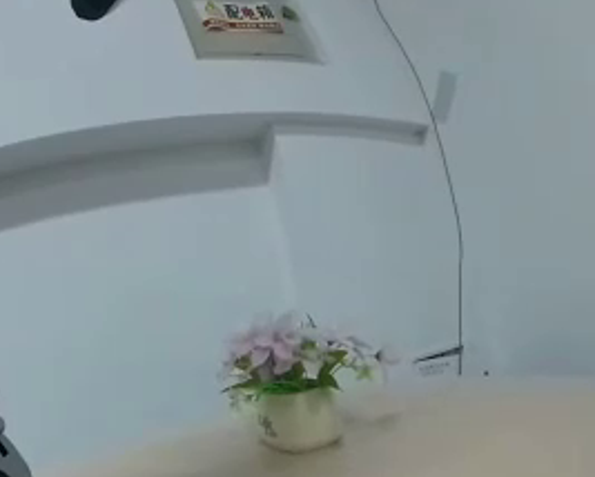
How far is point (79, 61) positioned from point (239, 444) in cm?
98.5

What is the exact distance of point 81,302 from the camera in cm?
76.4

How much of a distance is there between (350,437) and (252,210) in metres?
0.78

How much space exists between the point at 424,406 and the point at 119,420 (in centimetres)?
74.9

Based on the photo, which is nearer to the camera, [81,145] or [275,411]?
[275,411]

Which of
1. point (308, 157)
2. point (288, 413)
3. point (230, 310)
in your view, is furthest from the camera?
point (308, 157)

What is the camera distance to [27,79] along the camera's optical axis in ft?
2.32

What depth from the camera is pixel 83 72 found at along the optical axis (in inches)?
30.76

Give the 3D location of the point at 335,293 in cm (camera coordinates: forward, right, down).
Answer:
(106.3, 11.5, 15.7)

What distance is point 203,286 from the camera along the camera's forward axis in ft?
3.11

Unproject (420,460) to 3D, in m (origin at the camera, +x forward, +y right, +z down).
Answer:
(0.331, 0.150, 0.217)

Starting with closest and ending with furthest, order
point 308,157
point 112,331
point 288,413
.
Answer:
point 288,413
point 112,331
point 308,157

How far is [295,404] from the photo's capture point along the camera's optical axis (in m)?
0.41

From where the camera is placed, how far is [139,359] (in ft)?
2.64

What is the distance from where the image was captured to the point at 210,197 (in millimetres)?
1027

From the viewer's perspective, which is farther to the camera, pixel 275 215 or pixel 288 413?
pixel 275 215

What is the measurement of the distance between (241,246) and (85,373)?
59.0cm

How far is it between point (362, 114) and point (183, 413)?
42.53 inches

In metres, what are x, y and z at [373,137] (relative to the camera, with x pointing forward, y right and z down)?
(1.273, 0.262, -0.343)

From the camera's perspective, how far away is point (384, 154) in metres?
1.28

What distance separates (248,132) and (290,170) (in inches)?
7.90

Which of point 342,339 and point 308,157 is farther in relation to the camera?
point 308,157

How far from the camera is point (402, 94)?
1315 mm
